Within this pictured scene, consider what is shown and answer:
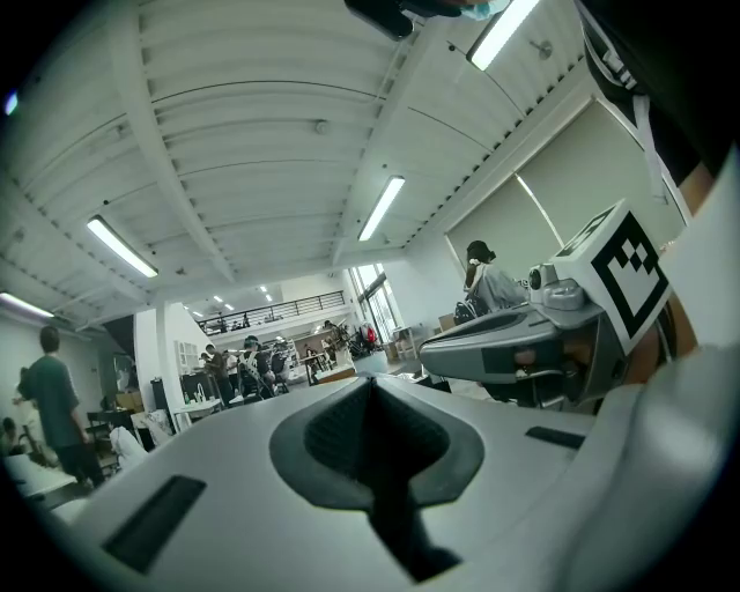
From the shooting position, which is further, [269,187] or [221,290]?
[221,290]

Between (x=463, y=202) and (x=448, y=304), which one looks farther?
(x=448, y=304)

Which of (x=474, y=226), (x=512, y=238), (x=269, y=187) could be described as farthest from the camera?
(x=474, y=226)

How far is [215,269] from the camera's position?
2571mm

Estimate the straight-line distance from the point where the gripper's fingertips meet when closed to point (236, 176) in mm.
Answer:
2275

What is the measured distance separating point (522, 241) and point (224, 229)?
15.127ft

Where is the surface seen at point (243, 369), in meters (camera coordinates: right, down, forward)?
(-1.749, 1.028, 2.015)

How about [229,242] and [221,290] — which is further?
[221,290]

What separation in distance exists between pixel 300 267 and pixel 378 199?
222.0 cm

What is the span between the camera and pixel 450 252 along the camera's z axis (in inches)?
142.31

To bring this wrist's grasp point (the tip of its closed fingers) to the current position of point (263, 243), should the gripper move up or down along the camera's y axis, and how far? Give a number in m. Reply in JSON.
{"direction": "up", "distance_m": 0.897}

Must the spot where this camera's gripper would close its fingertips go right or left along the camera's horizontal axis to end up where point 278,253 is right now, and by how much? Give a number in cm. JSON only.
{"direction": "left", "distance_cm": 169.2}

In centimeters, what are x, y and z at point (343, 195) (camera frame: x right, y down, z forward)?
(-36.8, -139.8, 226.6)

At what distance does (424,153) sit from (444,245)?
2174 millimetres

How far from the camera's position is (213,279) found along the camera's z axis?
106.68 inches

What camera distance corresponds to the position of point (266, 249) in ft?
8.88

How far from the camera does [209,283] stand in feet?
8.73

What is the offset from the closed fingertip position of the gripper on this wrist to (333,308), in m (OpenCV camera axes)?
(-1.153, 0.355, 5.309)

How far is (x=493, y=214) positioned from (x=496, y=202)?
22.1cm

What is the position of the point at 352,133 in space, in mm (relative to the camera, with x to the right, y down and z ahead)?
(-185, -1658, 1419)

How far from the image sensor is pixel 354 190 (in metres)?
2.11

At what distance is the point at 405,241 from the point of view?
435.1 cm

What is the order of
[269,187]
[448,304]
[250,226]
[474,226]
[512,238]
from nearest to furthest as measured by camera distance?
1. [269,187]
2. [250,226]
3. [512,238]
4. [474,226]
5. [448,304]

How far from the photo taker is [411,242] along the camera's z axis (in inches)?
175.16

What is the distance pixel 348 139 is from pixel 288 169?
718 millimetres

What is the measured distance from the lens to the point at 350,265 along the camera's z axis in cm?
398.6

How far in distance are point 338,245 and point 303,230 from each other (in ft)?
2.27
